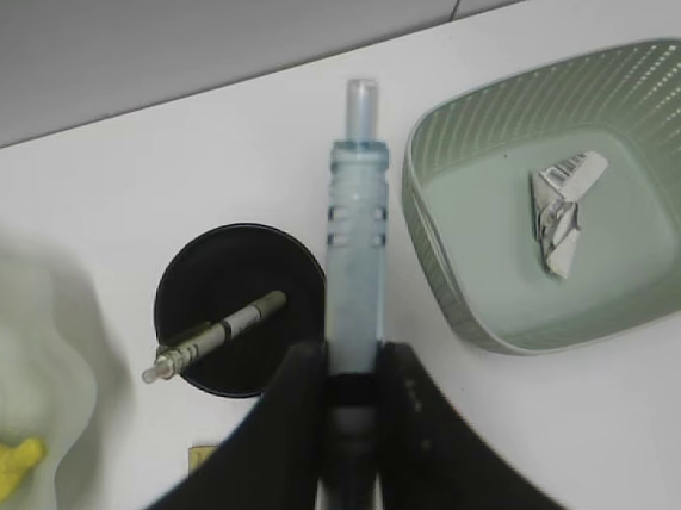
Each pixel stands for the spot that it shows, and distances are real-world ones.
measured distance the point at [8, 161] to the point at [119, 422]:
189mm
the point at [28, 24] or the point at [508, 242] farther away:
the point at [508, 242]
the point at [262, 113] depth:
418mm
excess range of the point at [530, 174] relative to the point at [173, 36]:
67mm
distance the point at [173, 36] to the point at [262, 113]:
86mm
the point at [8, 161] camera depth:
393mm
